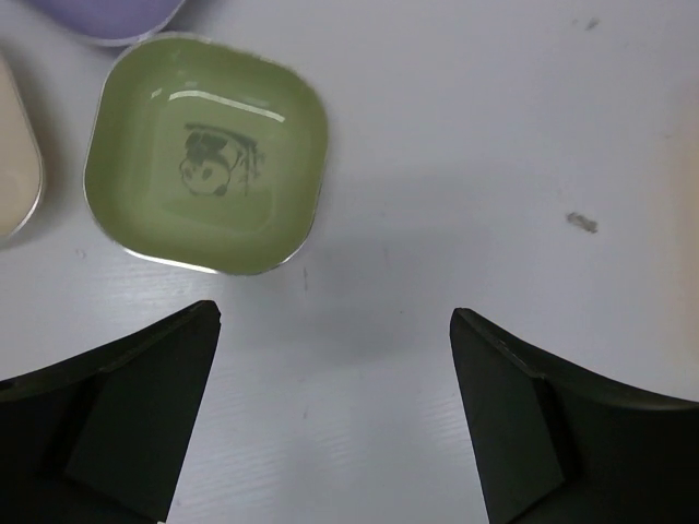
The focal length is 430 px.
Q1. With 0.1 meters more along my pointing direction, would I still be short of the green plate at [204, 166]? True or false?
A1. True

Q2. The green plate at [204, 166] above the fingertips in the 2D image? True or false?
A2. True

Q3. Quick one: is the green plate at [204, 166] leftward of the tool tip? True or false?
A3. True

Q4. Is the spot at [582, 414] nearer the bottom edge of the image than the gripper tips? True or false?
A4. True

